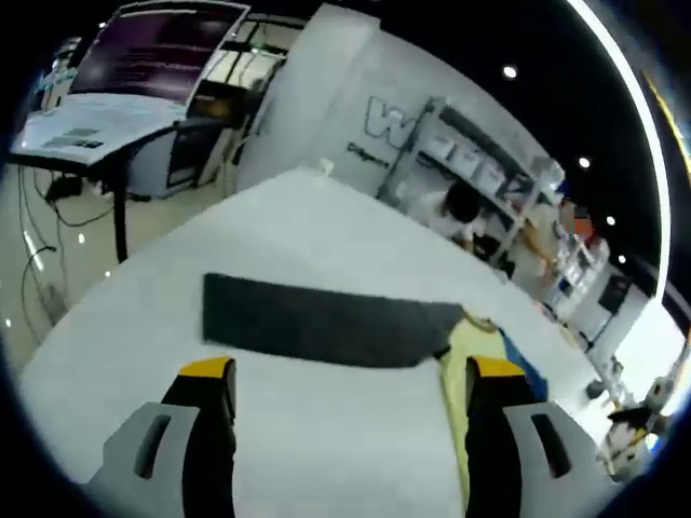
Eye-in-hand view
Operator: Looking at this photo, is the spot at pixel <434, 147> or the spot at pixel <163, 180> farther from where the picture was taken?
1: the spot at pixel <434, 147>
2: the spot at pixel <163, 180>
Robot: 1: the spot at pixel <434, 147>
Operator: which of the spot at pixel <313, 135> and the spot at pixel <170, 171> does the camera see from farther away
1: the spot at pixel <313, 135>
2: the spot at pixel <170, 171>
Robot: 1: the spot at pixel <313, 135>
Operator: The spot at pixel <417, 91> vs the spot at pixel <406, 326>: is the first one farther from the camera?
1: No
2: Yes
Robot: 2: Yes
Operator: In this picture, how far from the camera is the spot at pixel <339, 81>?
1: 59 cm
2: 33 cm
3: 188 cm
4: 106 cm
Robot: 3: 188 cm
Operator: How far is the spot at pixel <434, 147> from the spot at pixel <313, 135>?
1: 186 cm
2: 83 cm
3: 278 cm
4: 124 cm
Robot: 4: 124 cm
